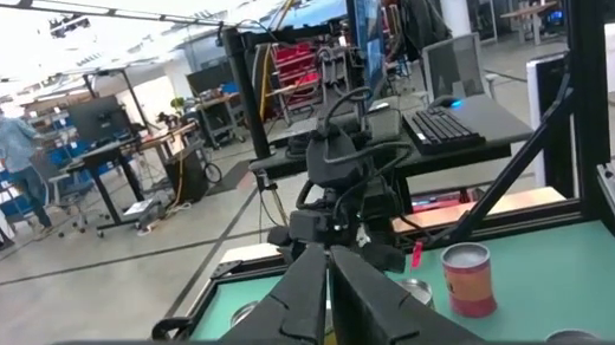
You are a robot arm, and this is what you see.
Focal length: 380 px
I'm curious how long the can at pixel (466, 256) is.
A. 5.5 cm
B. 10.2 cm
B
What width must the gripper clear to close on the can at pixel (466, 256)?
A. 1.8 cm
B. 5.4 cm
C. 3.2 cm
B
Find the depth of the can at pixel (466, 256).
A. 25.0 cm
B. 114.7 cm
C. 53.5 cm
C
